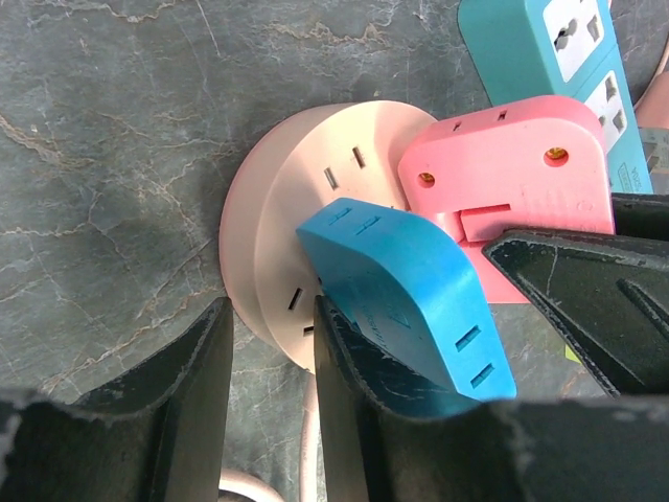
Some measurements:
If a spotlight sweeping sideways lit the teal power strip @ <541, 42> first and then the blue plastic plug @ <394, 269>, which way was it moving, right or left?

Left.

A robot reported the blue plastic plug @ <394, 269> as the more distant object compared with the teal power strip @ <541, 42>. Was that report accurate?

No.

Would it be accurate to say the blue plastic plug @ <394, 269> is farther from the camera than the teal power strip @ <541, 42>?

No.

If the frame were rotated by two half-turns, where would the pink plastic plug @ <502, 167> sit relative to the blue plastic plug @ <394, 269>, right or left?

Right.

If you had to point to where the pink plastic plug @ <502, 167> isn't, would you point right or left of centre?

Left.

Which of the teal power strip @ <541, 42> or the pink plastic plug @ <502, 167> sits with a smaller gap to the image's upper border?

The teal power strip.

